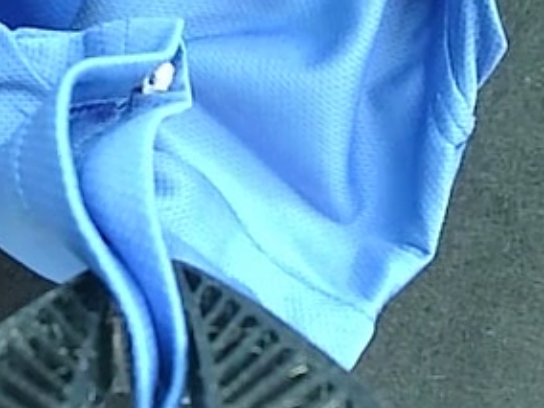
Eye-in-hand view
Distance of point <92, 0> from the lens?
0.170 metres

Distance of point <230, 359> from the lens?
0.108 metres

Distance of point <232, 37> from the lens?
0.174 metres

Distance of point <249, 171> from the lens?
0.177 metres

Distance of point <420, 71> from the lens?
0.192 metres

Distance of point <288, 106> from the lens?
0.175 metres

